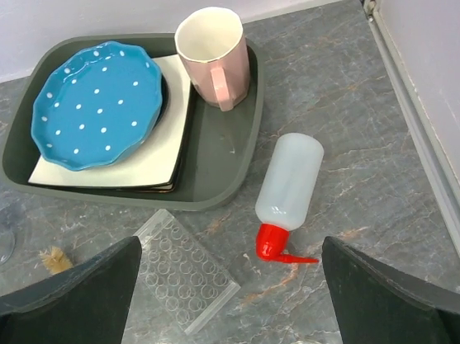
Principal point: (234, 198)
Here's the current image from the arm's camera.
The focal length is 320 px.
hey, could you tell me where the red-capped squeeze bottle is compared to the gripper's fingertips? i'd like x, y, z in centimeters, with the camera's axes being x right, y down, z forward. (6.1, -3.5, 20.8)
